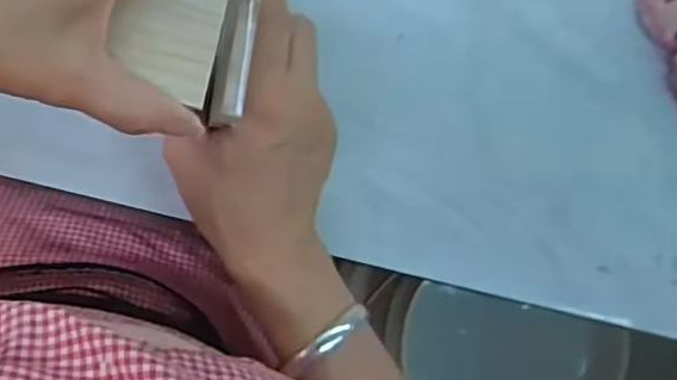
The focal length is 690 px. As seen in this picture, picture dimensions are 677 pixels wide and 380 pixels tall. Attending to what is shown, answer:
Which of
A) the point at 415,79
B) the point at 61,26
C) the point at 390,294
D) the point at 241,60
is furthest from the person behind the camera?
the point at 390,294

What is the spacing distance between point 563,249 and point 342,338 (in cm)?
17.5

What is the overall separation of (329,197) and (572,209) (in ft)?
0.504

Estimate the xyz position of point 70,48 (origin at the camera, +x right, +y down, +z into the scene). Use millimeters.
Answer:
(-96, -51, 235)

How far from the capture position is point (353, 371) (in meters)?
0.353

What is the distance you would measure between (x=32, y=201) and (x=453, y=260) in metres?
0.263

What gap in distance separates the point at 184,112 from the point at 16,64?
0.228 ft

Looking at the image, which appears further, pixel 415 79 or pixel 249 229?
pixel 415 79

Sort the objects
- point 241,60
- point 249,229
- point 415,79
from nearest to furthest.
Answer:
point 241,60 → point 249,229 → point 415,79

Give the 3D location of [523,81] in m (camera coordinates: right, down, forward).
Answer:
(0.112, -0.069, 0.454)

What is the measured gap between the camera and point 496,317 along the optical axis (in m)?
0.846

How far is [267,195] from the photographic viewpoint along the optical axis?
0.341m

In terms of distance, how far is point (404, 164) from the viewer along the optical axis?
43.5 cm

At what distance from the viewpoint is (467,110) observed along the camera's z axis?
1.476 ft

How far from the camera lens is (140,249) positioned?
419mm

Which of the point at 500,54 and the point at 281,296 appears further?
the point at 500,54

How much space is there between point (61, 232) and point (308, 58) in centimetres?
18.5

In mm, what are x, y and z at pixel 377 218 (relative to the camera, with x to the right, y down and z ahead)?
(21, 16, 427)

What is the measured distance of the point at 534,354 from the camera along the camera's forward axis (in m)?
0.842

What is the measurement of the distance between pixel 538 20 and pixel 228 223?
243 millimetres

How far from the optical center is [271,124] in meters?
0.334

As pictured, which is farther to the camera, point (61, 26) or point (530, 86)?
point (530, 86)

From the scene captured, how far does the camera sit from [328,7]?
42.5cm
